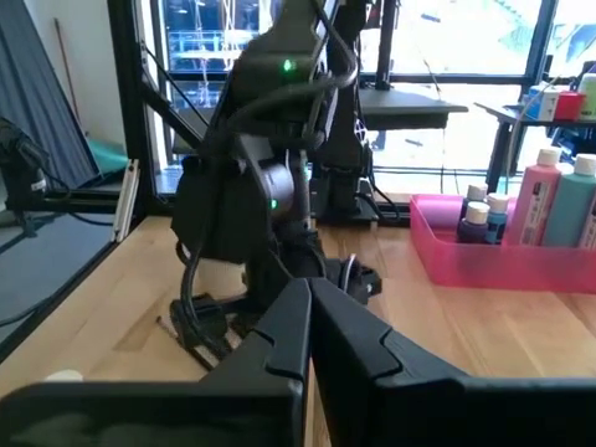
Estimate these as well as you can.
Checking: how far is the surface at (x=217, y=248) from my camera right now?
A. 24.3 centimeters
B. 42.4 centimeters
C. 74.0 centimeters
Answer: A.
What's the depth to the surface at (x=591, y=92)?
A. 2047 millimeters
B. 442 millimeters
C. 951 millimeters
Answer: A.
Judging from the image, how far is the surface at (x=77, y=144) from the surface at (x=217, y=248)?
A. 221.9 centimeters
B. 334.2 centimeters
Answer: B.
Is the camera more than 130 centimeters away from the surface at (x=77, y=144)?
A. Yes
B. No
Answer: A.
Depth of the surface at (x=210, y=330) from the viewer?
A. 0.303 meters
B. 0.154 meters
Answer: A.
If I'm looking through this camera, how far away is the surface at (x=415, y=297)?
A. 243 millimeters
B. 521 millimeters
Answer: B.
